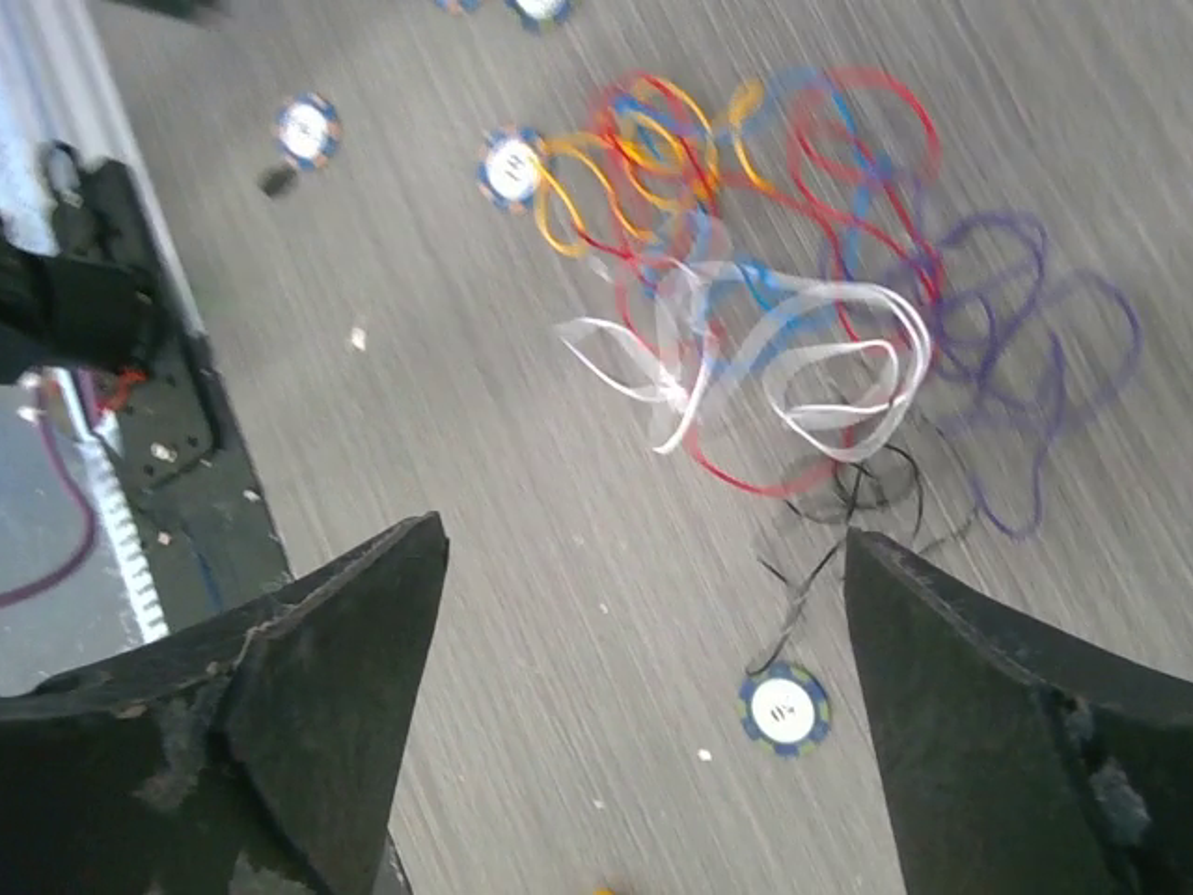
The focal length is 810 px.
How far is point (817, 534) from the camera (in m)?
0.345
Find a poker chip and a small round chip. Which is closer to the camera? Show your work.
Poker chip: pixel (781, 694), depth ≈ 35.0 cm
Small round chip: pixel (308, 120), depth ≈ 43.9 cm
Comparison: 35.0 < 43.9
Answer: poker chip
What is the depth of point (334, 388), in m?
0.439
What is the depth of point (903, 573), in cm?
11.7
